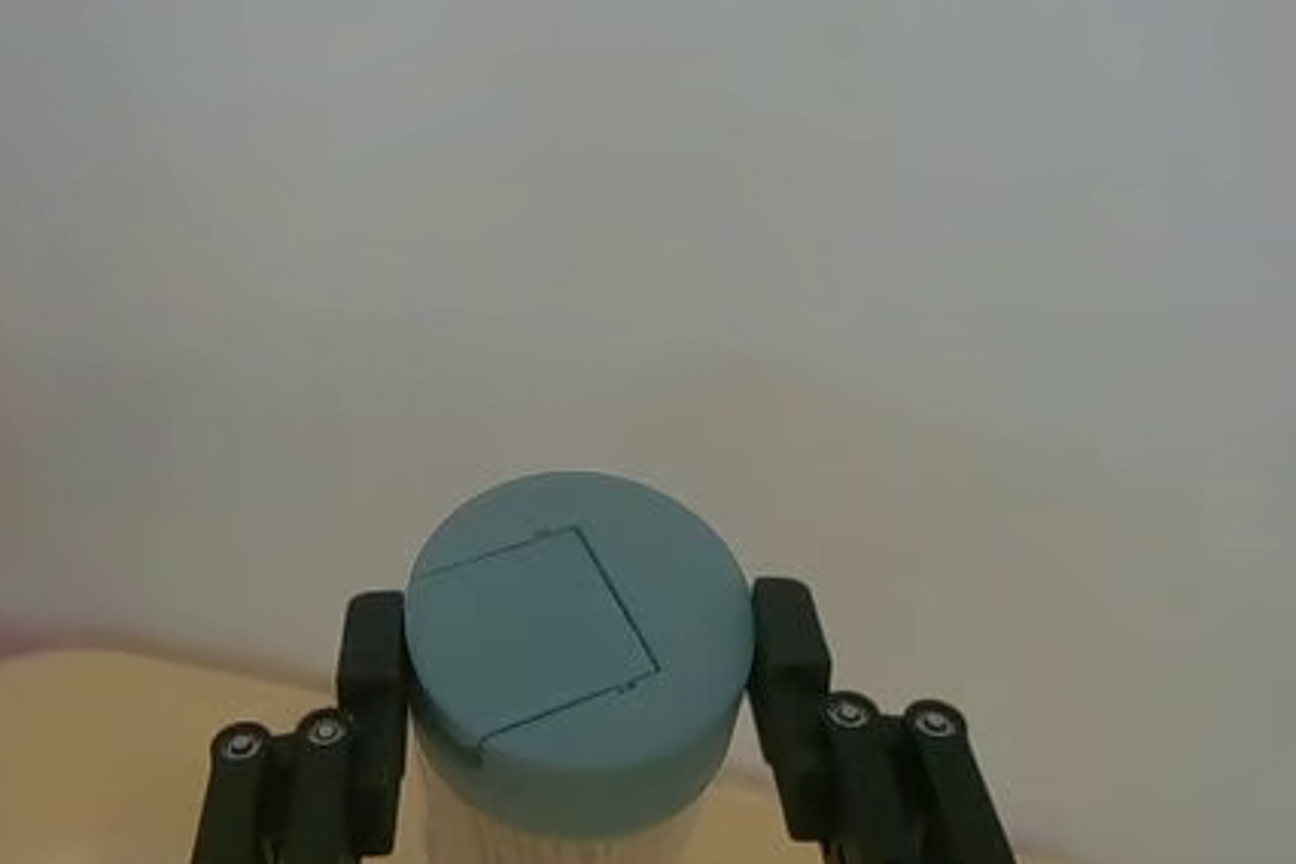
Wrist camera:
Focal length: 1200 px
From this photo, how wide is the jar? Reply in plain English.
For the jar, the width is 4.7 cm.

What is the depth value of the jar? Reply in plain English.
The estimated depth of the jar from the camera is 16.7 cm.

